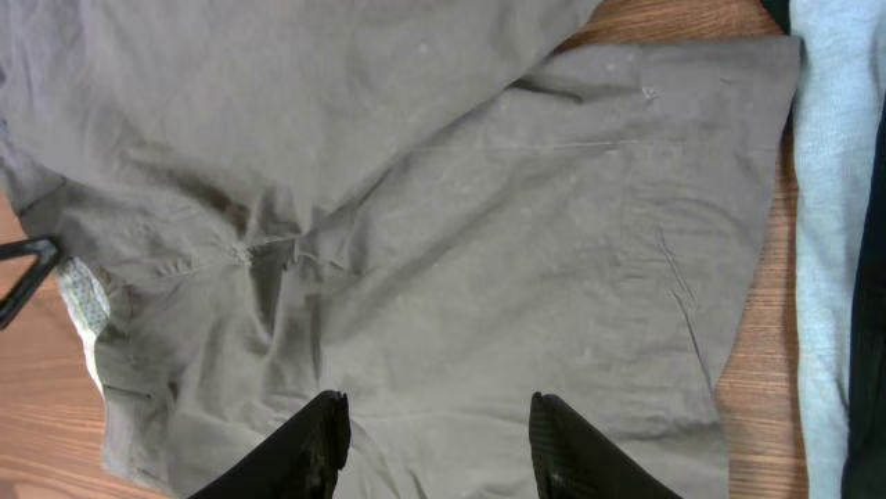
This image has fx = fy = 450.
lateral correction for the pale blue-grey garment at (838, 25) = right
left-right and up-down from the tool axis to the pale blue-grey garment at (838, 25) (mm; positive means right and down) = (152, -78)
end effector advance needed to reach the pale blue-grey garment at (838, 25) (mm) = 120
